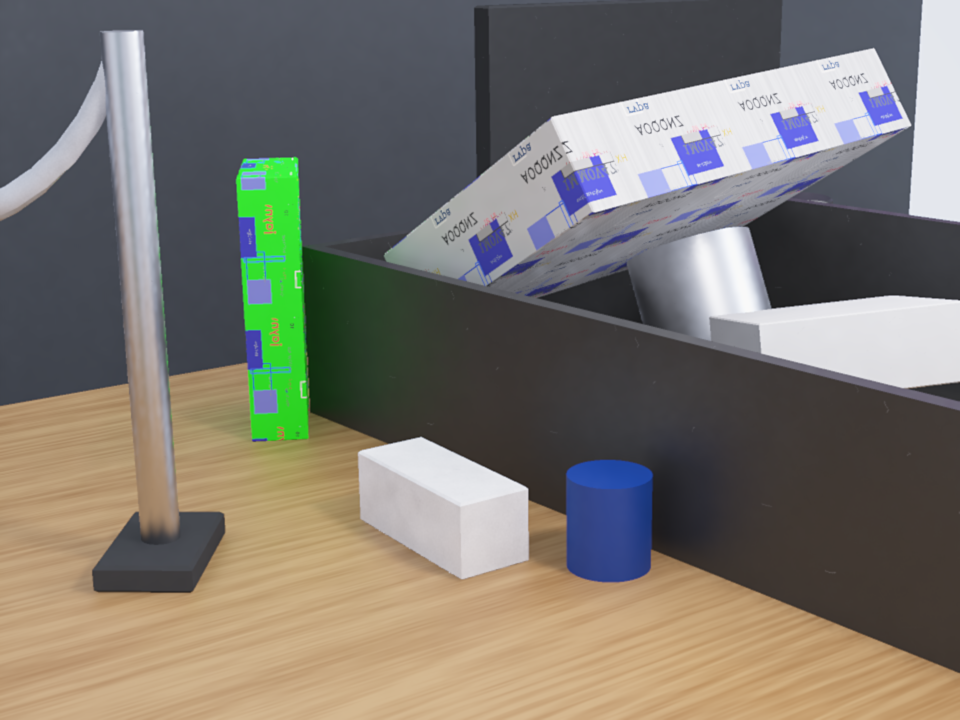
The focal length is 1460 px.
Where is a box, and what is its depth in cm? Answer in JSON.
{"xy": [273, 298], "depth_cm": 95.0}
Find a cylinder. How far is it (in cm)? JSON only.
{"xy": [608, 520], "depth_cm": 73.7}
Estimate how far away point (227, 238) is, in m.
4.041
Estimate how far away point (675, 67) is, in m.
2.714
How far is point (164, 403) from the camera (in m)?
0.749
